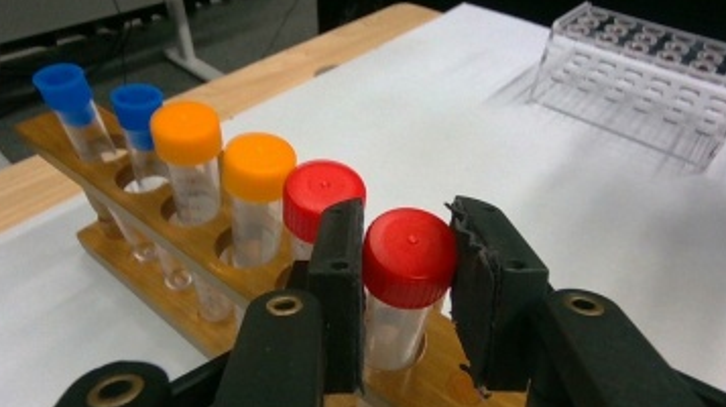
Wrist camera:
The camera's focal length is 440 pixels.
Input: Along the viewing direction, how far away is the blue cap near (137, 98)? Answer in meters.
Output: 0.156 m
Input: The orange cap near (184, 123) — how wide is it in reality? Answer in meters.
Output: 0.020 m
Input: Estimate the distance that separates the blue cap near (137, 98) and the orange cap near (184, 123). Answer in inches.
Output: 1.4 in
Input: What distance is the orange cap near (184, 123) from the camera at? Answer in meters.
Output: 0.136 m
